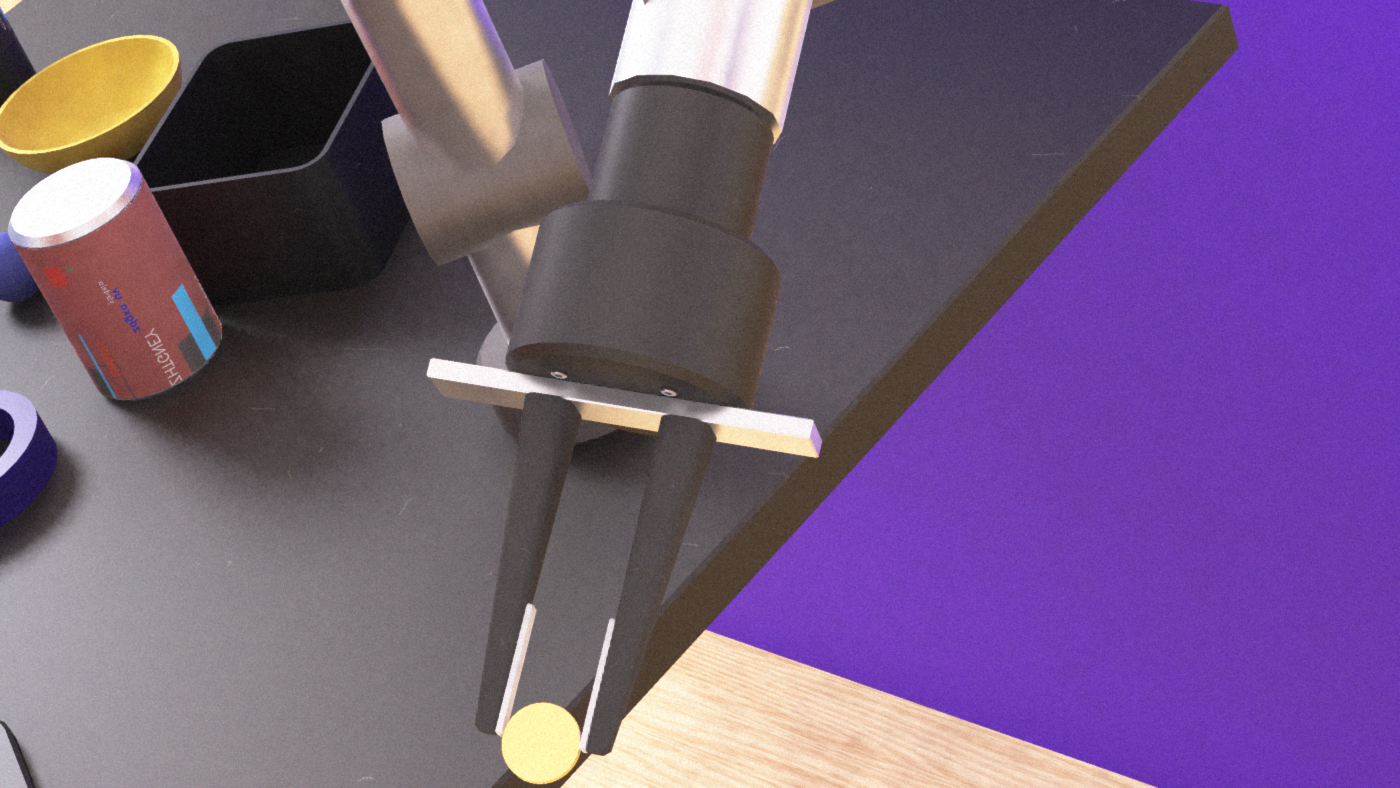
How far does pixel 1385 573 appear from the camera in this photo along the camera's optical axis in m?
1.907

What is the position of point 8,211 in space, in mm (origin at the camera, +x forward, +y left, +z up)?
(1703, 416, 110)

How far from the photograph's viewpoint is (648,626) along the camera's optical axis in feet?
2.702

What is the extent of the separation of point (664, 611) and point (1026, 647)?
108.4cm

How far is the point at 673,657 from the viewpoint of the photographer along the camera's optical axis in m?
1.232

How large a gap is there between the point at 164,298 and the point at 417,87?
0.996 ft

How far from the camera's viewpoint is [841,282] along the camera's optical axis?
136.6cm

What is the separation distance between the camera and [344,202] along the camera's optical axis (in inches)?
58.32

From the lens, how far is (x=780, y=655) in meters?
2.542

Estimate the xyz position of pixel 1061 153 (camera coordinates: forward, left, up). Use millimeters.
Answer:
(1391, -178, 118)

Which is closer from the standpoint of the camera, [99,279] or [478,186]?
[478,186]

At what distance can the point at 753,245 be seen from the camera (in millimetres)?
841

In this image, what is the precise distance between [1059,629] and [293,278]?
896mm

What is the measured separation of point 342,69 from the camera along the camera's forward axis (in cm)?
159.6

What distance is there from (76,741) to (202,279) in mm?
331

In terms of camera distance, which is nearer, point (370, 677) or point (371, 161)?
point (370, 677)

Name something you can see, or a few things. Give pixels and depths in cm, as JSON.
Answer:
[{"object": "can", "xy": [116, 279], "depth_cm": 143.9}, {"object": "bowl", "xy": [91, 104], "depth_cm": 175.4}]

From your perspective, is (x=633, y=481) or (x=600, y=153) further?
(x=633, y=481)
